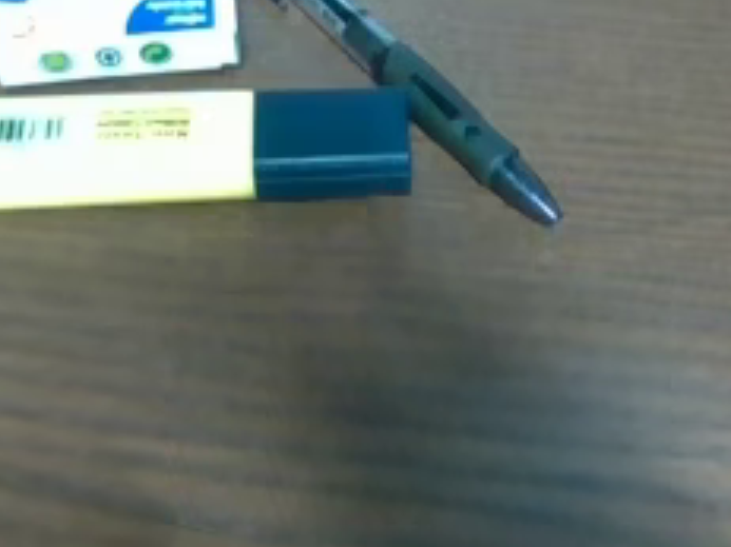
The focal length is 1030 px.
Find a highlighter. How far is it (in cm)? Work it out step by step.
Pixel: (45, 153)
Opposite edges: (133, 92), (137, 203)
Span in the image = sqrt((137 - 133)**2 + (203 - 92)**2) = 111 px
Physical span ~ 2.5 cm
Depth = focal length * physical span / span in the image = 1030 * 2.5 / 111 = 23.2 cm
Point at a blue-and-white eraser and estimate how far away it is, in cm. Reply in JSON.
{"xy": [96, 17], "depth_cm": 23.3}
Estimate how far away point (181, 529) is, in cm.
19.0
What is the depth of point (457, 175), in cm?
23.2
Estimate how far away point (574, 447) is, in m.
0.200
